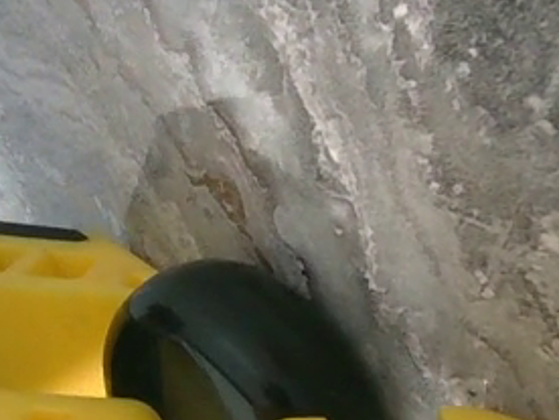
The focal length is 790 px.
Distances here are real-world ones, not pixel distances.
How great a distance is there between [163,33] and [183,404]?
53mm

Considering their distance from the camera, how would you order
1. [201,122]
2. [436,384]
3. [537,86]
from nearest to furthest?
[537,86], [436,384], [201,122]

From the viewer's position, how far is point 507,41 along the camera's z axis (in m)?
0.070

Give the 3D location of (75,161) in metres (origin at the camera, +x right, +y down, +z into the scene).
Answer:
(-0.041, -0.010, 0.166)

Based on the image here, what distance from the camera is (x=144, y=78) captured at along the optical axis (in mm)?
130

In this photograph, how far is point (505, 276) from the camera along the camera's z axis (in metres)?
0.081

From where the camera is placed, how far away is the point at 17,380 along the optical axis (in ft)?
0.468

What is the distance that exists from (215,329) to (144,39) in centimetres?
4.8

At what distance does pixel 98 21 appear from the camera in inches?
5.35

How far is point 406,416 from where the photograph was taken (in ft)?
0.344

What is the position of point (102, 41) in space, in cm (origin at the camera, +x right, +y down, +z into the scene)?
(-3.0, -2.9, 13.7)

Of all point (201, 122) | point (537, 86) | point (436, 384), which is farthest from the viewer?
point (201, 122)

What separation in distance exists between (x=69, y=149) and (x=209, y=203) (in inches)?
2.01

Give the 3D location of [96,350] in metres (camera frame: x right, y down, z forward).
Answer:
(-0.030, 0.023, 0.137)

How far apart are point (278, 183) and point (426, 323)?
0.094 feet

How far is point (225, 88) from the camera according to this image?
112 mm

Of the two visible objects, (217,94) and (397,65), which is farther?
(217,94)

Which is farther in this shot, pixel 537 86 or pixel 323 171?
pixel 323 171

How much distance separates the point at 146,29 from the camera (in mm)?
123

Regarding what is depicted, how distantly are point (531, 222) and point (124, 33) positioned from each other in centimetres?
7.9

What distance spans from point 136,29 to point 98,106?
26mm

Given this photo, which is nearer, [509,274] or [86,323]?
[509,274]

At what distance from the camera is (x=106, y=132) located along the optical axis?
14.9 centimetres
